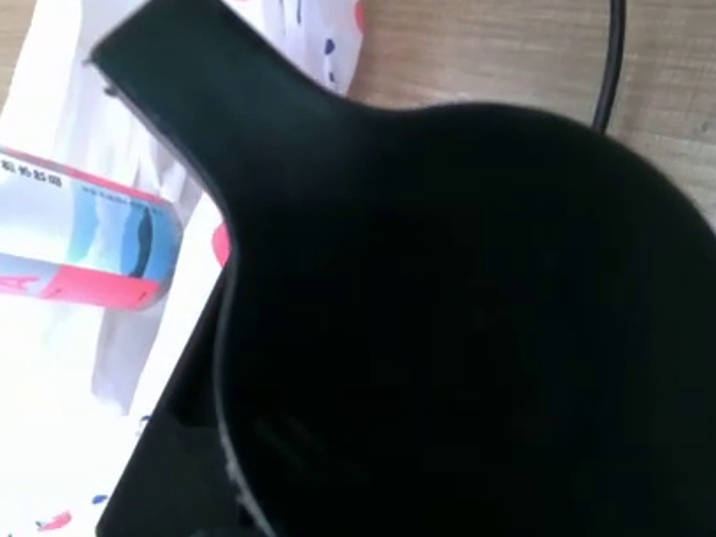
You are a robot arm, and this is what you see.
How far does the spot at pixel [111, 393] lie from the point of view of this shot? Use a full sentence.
Seen from the camera, the spot at pixel [111, 393] lies at a depth of 310mm.
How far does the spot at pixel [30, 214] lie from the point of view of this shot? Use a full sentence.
Seen from the camera, the spot at pixel [30, 214] lies at a depth of 195mm.
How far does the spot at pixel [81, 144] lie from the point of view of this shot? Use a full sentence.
Seen from the camera, the spot at pixel [81, 144] lies at a depth of 309mm.
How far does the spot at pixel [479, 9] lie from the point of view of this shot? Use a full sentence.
Seen from the camera, the spot at pixel [479, 9] lies at a depth of 256mm.
